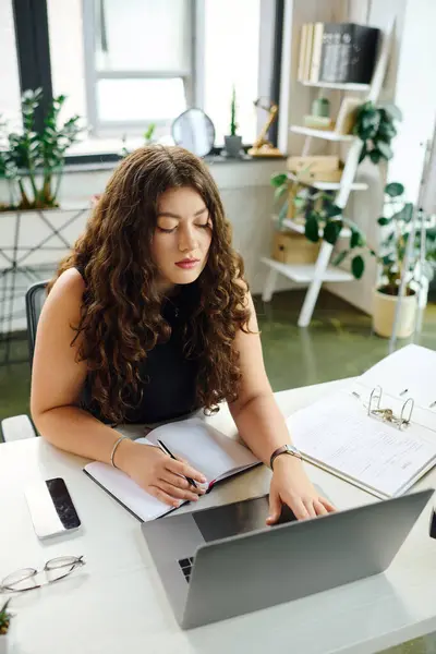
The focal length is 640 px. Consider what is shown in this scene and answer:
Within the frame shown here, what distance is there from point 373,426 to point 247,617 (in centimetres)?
58

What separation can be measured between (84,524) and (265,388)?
0.52m

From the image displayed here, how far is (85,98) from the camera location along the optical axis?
3746 millimetres

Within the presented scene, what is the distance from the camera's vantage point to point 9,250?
3.23 meters

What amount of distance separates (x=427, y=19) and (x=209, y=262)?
9.14ft

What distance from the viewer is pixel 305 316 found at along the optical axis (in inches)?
148

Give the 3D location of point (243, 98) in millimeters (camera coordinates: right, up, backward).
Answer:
(165, 1468, -4109)

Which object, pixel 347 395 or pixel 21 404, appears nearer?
pixel 347 395

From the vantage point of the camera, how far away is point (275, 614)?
2.88ft

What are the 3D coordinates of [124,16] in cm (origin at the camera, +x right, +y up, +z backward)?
(-54, 179, -370)

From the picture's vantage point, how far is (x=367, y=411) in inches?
54.7

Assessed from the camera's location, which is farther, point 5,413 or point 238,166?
point 238,166

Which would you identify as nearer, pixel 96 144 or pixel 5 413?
pixel 5 413

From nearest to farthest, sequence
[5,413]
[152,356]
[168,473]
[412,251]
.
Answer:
1. [168,473]
2. [152,356]
3. [5,413]
4. [412,251]

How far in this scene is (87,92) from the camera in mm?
3732

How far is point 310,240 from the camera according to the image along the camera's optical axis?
3.56 meters

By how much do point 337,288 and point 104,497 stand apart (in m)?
3.36

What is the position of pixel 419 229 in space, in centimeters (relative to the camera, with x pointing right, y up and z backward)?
(109, 53, -345)

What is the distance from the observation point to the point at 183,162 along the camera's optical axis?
121cm

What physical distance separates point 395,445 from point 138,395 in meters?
0.54

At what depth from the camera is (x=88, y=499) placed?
3.62ft

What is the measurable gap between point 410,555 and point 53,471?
0.64 m

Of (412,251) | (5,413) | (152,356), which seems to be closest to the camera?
(152,356)
